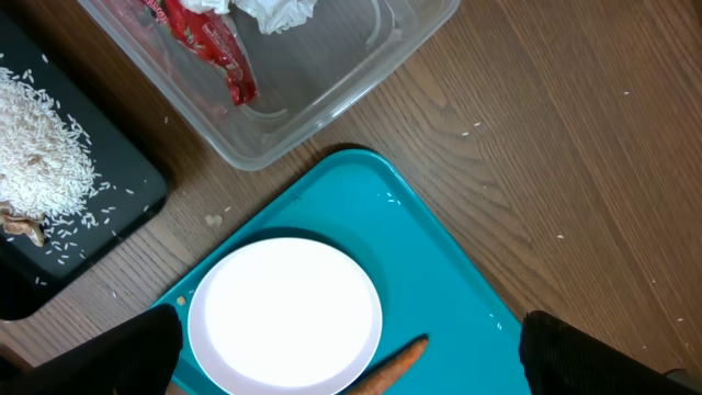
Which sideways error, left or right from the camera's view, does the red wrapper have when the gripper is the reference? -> Left
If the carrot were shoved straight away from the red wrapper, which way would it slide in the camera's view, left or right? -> Right
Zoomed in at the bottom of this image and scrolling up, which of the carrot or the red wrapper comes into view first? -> The carrot
